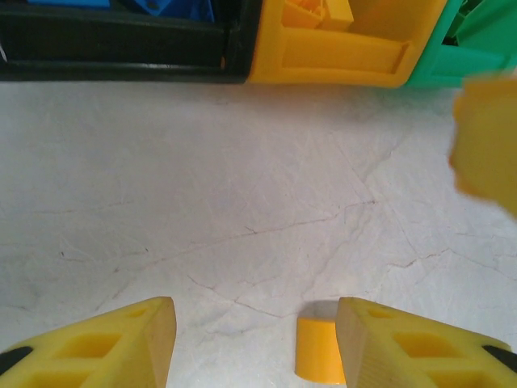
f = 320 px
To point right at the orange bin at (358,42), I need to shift 60 mm to the right and 72 mm up.
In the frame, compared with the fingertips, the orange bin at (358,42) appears higher.
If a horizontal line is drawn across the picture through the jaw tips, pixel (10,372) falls below it.
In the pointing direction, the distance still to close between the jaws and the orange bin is 135 mm.
